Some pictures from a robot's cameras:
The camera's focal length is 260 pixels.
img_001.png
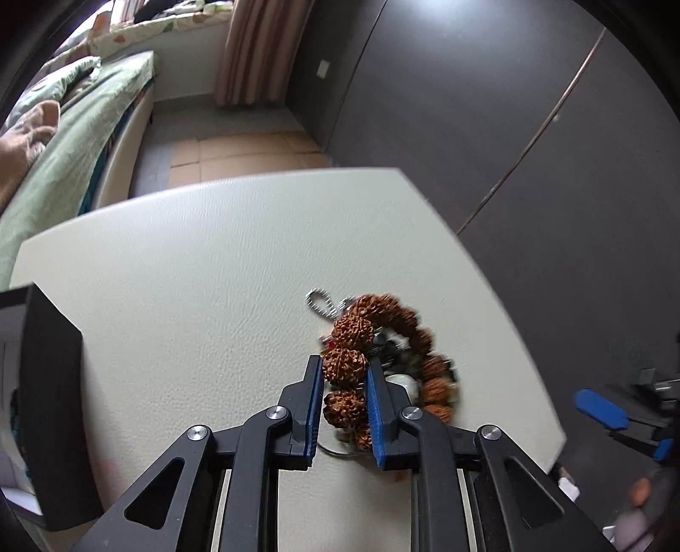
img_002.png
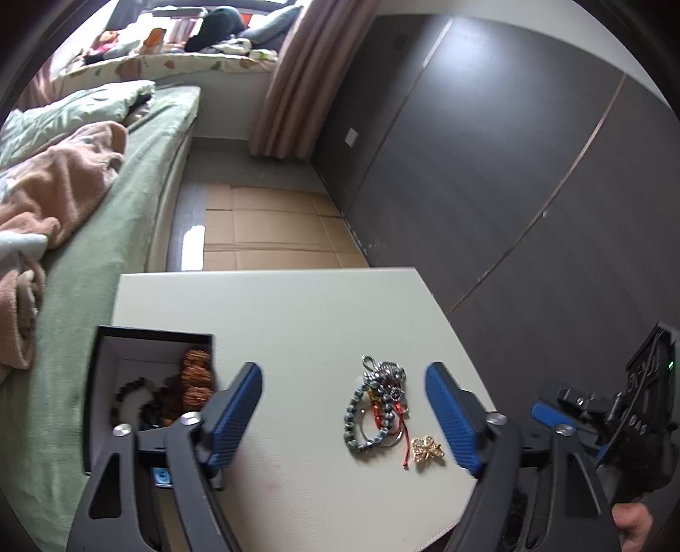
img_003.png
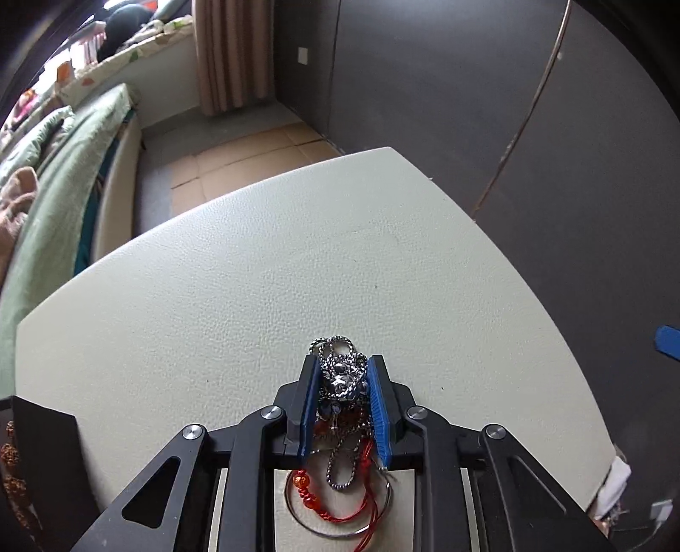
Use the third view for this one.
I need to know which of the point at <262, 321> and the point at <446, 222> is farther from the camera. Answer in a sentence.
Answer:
Of the point at <262, 321> and the point at <446, 222>, the one farther from the camera is the point at <446, 222>.
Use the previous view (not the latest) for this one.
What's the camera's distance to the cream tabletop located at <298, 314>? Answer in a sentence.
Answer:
In camera coordinates, the cream tabletop located at <298, 314> has a depth of 0.295 metres.
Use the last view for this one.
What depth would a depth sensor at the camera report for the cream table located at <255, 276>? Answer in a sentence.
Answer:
The cream table located at <255, 276> has a depth from the camera of 0.149 metres.
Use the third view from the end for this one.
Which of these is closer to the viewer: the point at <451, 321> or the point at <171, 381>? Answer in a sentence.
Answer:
When the point at <451, 321> and the point at <171, 381> are compared by distance to the camera, the closer is the point at <171, 381>.
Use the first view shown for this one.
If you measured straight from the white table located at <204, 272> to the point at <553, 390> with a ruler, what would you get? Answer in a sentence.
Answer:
The distance from the white table located at <204, 272> to the point at <553, 390> is 0.697 metres.
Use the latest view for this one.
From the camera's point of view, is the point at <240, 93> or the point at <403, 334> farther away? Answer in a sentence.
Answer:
Out of the point at <403, 334> and the point at <240, 93>, the one further from the camera is the point at <240, 93>.
